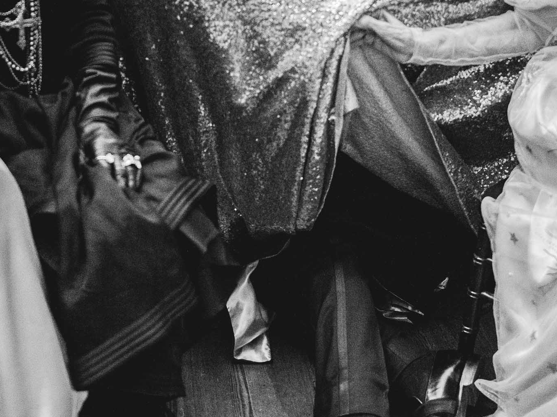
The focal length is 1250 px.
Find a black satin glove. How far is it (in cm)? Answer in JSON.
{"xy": [111, 153], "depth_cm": 166.8}
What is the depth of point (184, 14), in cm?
179.6
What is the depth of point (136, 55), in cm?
189.0
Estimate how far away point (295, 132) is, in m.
1.791
